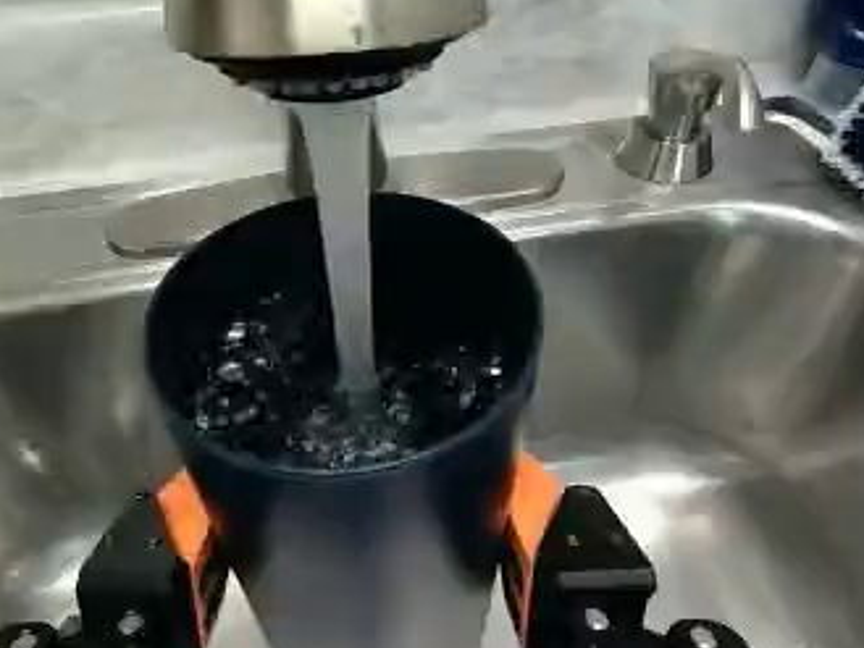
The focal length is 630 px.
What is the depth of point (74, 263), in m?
0.337
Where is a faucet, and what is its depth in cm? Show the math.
Location: (697, 87)
Opposite edges: (672, 182), (719, 54)
Apparent size = sqrt((719 - 672)^2 + (182 - 54)^2) = 136 px
Real size ≈ 6.9 cm
Distance = focal length * real size / apparent size = 630 * 6.9 / 136 = 32.0 cm
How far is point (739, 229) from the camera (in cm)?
33.6
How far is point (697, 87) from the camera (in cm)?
32.2
